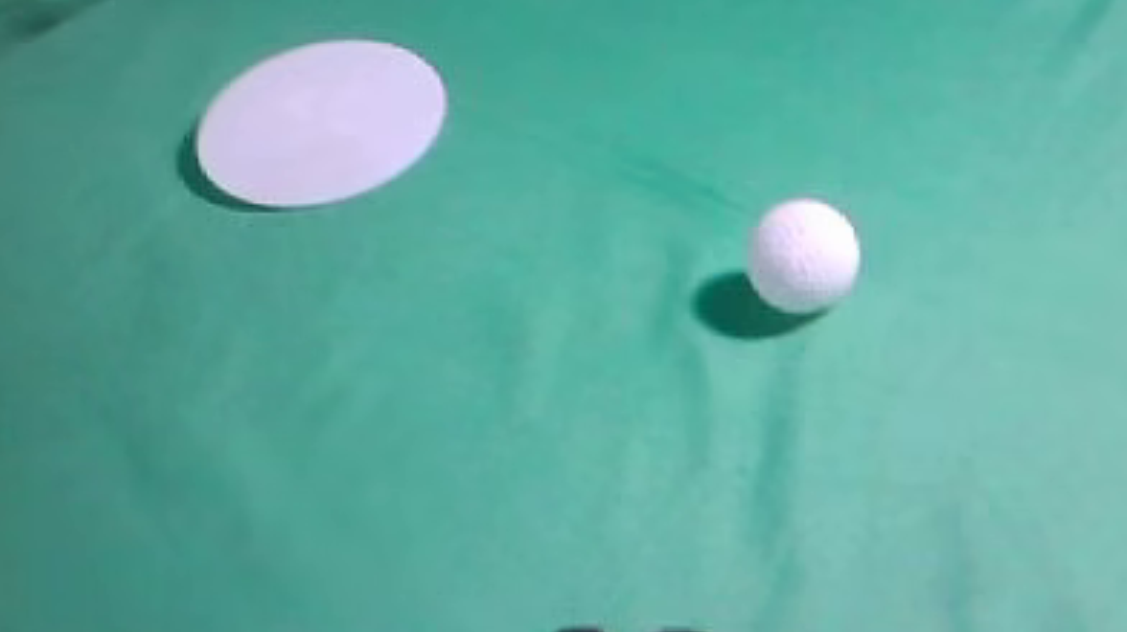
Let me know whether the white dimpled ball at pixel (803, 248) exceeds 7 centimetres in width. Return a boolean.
false

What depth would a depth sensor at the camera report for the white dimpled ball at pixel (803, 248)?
49.7 centimetres

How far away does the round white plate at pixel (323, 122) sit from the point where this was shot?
68.4 centimetres

